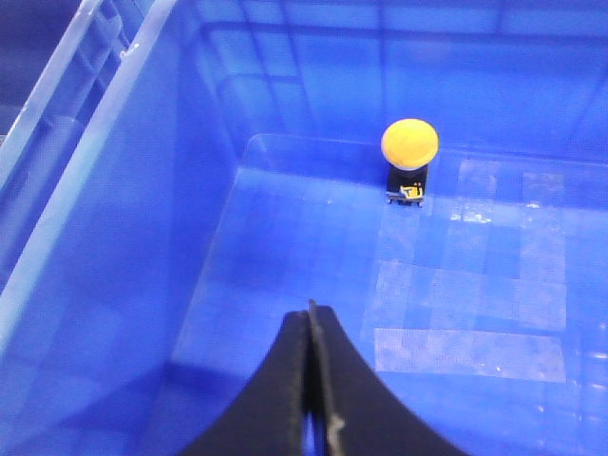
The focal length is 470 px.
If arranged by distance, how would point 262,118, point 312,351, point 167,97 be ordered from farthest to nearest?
1. point 262,118
2. point 167,97
3. point 312,351

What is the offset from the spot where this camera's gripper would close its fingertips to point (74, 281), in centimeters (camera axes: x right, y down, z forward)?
(-12.4, 0.3, 13.6)

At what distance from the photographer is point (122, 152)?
0.276 meters

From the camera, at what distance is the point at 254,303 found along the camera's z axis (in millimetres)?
375

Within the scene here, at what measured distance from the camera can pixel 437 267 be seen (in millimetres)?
363

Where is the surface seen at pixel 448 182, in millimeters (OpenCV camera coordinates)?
(122, -28, 388)

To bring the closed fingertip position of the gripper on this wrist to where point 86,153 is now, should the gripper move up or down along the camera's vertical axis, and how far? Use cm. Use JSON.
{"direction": "up", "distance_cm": 6.7}

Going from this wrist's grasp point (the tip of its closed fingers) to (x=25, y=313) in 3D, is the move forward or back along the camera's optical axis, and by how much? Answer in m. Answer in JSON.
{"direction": "forward", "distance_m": 0.109}

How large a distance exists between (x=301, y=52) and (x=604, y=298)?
10.86 inches

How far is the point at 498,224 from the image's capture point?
0.367m

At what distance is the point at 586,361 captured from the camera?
0.319 m

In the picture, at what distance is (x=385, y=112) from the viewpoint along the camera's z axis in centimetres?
37.2

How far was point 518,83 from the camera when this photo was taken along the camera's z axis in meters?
0.314

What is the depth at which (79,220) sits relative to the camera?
0.826 feet

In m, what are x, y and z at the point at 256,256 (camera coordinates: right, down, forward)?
(-0.038, 0.033, 0.392)

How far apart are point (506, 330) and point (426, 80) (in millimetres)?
186

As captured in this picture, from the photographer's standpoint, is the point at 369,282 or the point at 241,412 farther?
the point at 369,282

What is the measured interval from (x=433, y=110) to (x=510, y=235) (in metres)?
0.112

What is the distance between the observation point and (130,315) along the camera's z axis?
0.304 metres

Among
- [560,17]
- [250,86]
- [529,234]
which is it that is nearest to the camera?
[560,17]

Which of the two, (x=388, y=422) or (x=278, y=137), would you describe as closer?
(x=388, y=422)

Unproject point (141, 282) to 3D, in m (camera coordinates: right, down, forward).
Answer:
(-0.106, 0.043, 0.311)

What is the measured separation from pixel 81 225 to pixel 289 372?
0.676 ft

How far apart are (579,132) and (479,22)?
0.127 meters

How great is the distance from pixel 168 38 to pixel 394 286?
0.784ft

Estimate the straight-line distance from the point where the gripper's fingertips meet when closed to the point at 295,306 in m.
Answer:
0.256

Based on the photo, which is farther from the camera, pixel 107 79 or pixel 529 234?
pixel 529 234
